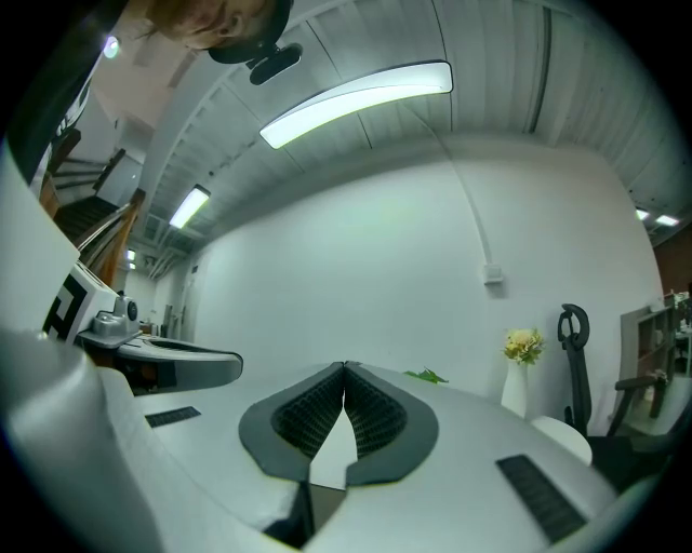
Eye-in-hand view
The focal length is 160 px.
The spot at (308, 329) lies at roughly 96 centimetres from the camera.
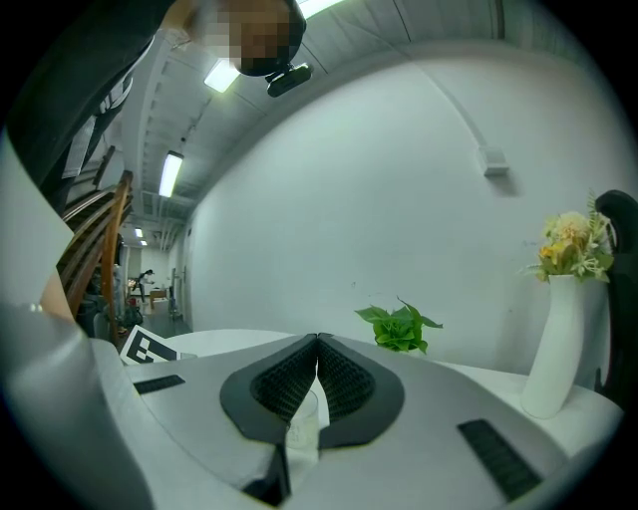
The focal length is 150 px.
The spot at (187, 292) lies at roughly 208 centimetres from the camera.
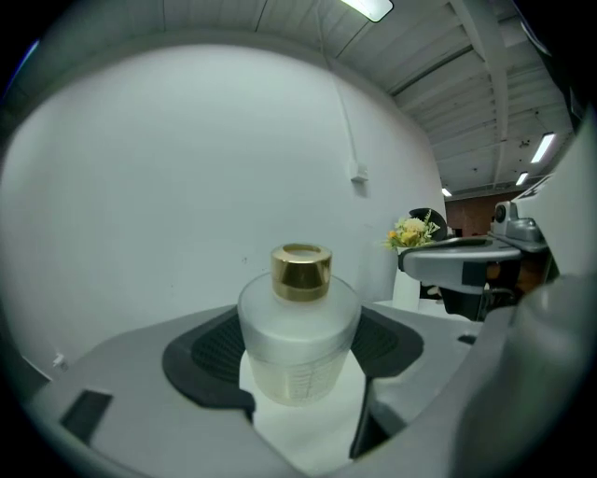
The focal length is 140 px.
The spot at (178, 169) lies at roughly 34 centimetres from the camera.
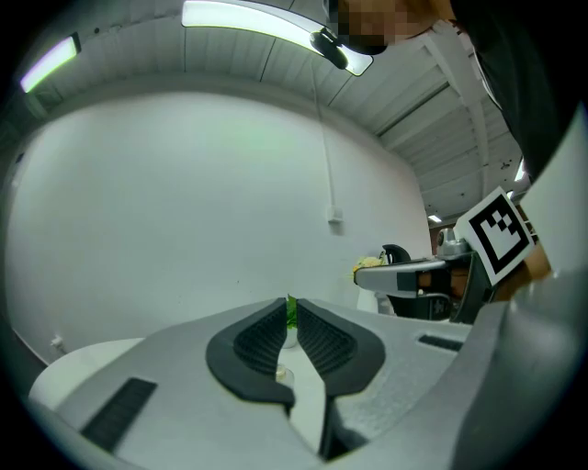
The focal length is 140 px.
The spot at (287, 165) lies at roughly 72 centimetres from the camera.
